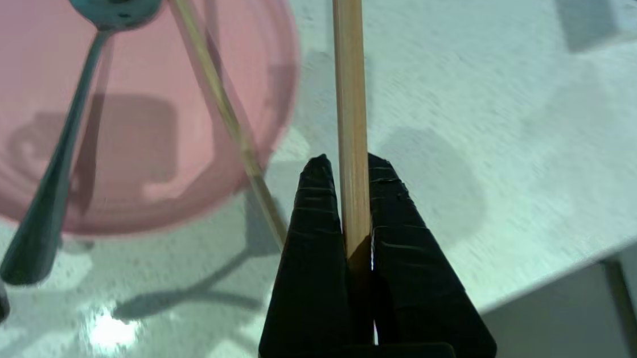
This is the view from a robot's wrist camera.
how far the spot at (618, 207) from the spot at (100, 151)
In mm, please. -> 403
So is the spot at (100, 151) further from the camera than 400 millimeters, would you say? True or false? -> false
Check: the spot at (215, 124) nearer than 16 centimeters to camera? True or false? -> false
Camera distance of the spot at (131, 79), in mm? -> 212
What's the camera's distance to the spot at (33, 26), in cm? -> 20.1
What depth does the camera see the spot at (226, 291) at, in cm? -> 22.2
